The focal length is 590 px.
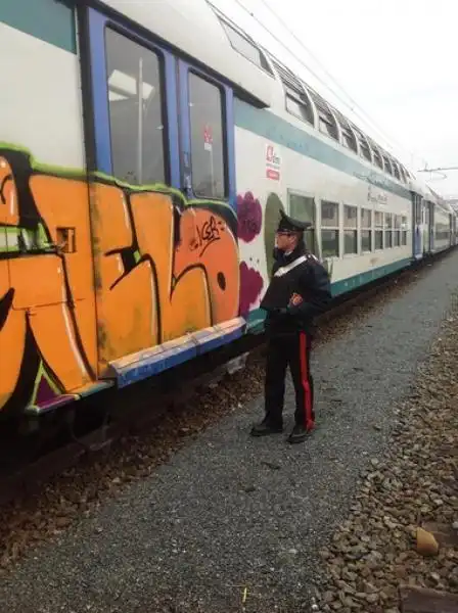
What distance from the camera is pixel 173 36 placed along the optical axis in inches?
163

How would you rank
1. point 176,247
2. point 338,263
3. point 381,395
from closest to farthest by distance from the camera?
point 176,247 → point 381,395 → point 338,263

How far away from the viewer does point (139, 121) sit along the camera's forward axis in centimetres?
400

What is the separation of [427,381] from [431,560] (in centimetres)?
349

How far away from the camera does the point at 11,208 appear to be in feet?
9.50

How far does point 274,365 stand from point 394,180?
1113cm

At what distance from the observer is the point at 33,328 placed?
3.05 meters

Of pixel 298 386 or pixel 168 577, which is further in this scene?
pixel 298 386

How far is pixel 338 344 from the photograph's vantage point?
8.04 m

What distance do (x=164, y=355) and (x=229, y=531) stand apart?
1330 mm

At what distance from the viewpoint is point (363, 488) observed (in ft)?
12.2

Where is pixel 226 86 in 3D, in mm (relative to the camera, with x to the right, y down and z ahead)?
(-22, -1905, 5113)

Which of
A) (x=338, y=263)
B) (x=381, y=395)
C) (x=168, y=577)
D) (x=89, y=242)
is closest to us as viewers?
(x=168, y=577)

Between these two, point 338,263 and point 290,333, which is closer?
point 290,333

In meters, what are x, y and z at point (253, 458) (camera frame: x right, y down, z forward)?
(0.17, 1.08, 4.20)

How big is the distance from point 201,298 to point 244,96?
214cm

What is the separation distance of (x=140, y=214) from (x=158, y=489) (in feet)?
5.81

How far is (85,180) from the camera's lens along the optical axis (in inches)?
135

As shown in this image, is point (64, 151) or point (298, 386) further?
point (298, 386)

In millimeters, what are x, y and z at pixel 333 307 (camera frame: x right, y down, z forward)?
(1937, 9, 10930)

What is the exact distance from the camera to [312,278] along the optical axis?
14.5 feet

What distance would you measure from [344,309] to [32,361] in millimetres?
8882

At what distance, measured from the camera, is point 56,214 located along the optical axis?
10.5 feet
